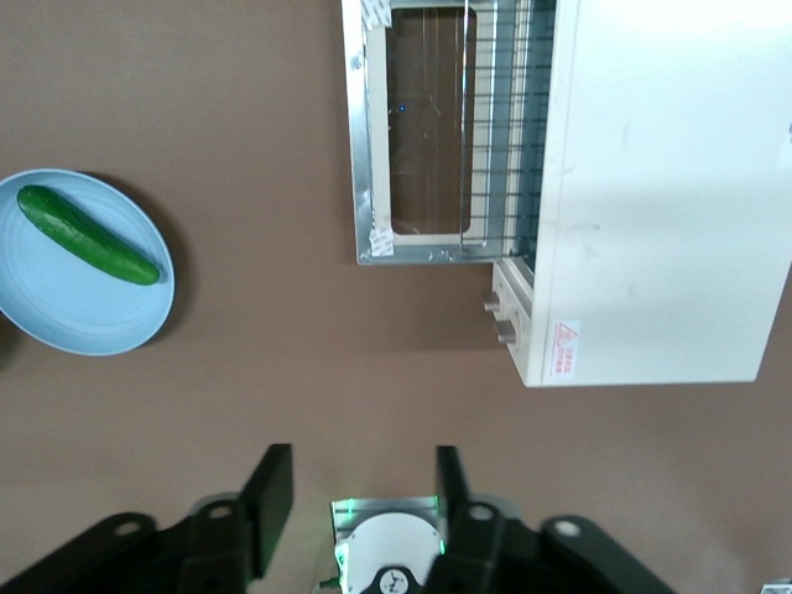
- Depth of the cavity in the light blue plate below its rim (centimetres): 1.5
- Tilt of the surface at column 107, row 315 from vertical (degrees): 89
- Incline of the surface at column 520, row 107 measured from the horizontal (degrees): 23
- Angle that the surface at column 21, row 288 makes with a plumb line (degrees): 70
